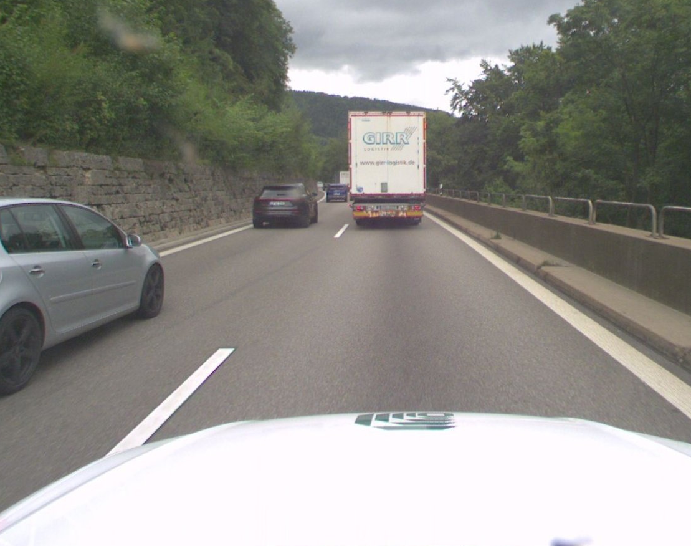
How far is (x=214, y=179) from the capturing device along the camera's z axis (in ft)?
76.7

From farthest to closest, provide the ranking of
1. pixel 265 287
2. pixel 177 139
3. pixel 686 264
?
pixel 177 139, pixel 265 287, pixel 686 264

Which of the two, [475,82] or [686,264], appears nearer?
[686,264]

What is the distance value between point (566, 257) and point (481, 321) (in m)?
4.62

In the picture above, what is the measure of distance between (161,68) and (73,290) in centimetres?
1305

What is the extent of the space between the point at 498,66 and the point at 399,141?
43.0 meters

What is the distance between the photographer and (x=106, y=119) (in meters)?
14.6

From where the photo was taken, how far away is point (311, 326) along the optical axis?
6.89 metres

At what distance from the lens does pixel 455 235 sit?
17494mm

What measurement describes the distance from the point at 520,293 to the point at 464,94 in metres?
54.8

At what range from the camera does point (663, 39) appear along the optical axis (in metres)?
14.5

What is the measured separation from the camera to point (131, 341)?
642 centimetres

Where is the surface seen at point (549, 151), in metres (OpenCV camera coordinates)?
(11.13, -6.46, 31.43)

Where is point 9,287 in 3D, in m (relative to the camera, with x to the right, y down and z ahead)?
(-2.50, 0.08, 4.83)

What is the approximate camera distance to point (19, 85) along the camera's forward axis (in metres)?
11.1

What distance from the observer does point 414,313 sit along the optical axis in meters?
7.23

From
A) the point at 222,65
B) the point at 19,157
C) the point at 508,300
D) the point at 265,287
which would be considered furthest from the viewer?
the point at 222,65

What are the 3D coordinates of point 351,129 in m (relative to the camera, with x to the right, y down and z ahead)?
(0.23, -4.57, 19.05)

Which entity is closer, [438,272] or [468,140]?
[438,272]

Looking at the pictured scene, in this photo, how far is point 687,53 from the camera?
14330mm

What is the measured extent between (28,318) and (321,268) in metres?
6.65

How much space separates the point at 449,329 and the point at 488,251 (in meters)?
7.30

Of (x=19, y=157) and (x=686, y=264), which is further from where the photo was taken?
(x=19, y=157)
